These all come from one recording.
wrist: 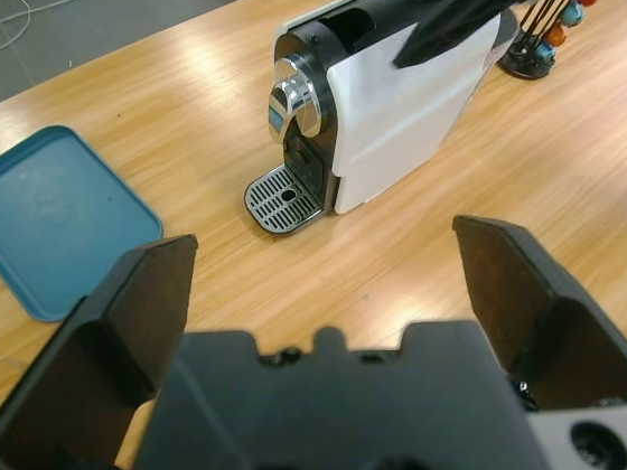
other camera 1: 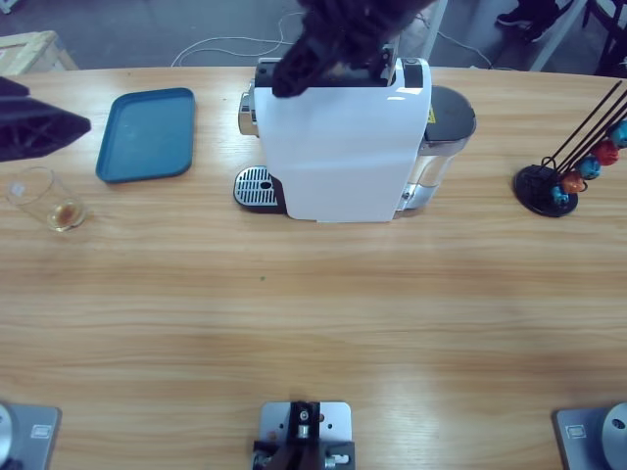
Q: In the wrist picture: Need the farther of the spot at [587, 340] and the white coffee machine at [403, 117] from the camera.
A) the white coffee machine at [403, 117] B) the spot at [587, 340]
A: A) the white coffee machine at [403, 117]
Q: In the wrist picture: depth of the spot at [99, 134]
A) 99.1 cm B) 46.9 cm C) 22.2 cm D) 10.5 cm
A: B) 46.9 cm
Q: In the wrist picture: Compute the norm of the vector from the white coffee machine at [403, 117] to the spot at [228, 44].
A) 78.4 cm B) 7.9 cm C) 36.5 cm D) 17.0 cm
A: C) 36.5 cm
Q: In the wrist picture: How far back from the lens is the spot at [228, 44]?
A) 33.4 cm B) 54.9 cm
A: B) 54.9 cm
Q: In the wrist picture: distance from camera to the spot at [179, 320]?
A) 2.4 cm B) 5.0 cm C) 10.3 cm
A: C) 10.3 cm
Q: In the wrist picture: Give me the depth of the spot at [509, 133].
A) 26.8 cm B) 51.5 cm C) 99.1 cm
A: B) 51.5 cm
